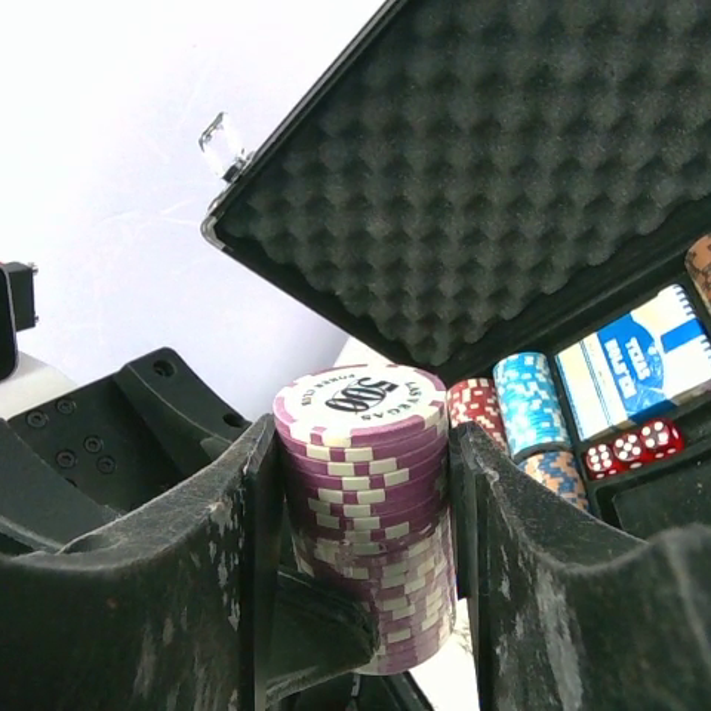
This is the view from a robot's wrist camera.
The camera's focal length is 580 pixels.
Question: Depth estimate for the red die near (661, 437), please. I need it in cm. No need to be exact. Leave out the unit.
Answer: 32

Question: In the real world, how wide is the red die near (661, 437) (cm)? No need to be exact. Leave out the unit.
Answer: 2

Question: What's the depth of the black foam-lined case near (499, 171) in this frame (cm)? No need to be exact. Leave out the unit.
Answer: 33

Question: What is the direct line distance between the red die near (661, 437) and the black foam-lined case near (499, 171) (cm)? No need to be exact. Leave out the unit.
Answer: 18

